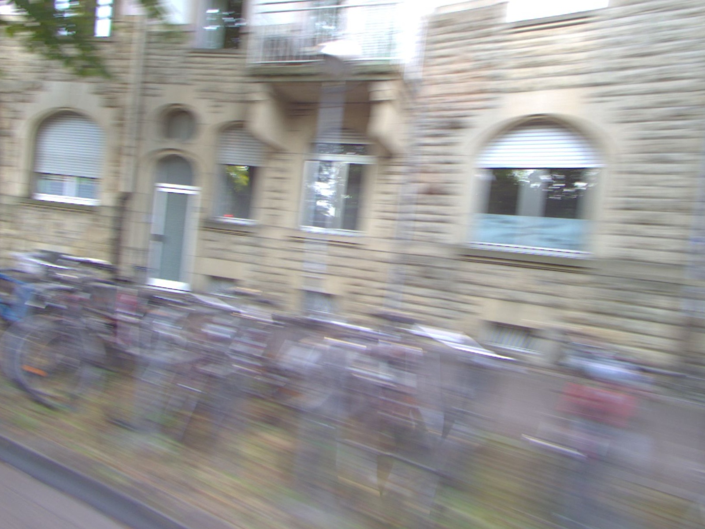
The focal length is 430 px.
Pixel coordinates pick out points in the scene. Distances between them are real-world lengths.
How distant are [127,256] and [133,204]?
3.65ft

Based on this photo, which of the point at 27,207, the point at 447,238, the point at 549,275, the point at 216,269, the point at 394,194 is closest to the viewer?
the point at 549,275

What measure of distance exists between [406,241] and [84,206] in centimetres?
735

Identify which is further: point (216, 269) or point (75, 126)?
point (75, 126)

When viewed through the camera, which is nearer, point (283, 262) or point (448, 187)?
point (448, 187)

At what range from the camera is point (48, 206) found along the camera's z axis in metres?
10.4

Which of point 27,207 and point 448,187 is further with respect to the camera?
point 27,207

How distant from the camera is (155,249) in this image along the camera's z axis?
33.0ft

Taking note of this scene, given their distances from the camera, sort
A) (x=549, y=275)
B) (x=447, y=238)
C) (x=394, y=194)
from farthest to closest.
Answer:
(x=394, y=194) → (x=447, y=238) → (x=549, y=275)

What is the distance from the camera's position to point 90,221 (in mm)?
10107

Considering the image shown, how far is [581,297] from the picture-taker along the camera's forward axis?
19.7 ft

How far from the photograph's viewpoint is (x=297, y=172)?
8.71m

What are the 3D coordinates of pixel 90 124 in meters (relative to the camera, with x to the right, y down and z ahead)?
(-5.99, -3.08, 10.49)

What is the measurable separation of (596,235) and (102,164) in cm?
1011

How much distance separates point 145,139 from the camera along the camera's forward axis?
32.2 feet

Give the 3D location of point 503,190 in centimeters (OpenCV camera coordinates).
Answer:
(324, -152, 913)

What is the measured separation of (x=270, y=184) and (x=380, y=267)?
2823 millimetres

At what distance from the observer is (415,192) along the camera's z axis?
754 centimetres

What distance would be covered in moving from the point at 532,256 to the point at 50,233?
10.4 meters

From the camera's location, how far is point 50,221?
10410 millimetres

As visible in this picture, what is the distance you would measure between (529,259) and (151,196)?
26.7 feet

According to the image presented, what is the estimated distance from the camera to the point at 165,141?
977 cm

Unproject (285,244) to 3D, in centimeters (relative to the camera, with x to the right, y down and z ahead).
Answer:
(-130, -38, 866)
